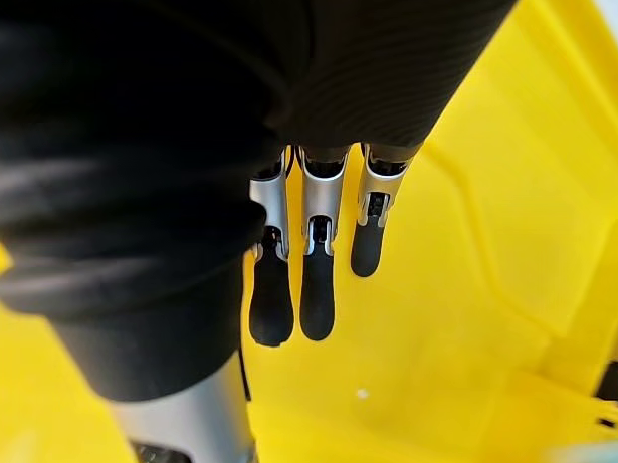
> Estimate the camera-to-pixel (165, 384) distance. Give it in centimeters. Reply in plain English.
The range from the camera to pixel (165, 384) is 6.0 cm.
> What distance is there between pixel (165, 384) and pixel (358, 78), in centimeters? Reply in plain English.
In the real scene, pixel (165, 384) and pixel (358, 78) are separated by 7.3 cm, point to point.
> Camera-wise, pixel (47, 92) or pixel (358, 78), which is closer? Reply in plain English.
Between pixel (47, 92) and pixel (358, 78), the one more in the foreground is pixel (47, 92).
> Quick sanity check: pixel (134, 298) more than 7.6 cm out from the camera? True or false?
false
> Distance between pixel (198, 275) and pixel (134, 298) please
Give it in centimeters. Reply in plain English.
Straight-line distance, pixel (198, 275) to pixel (134, 298): 1.2 cm.
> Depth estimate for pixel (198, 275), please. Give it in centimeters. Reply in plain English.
From where the picture was taken, pixel (198, 275) is about 5.7 cm away.
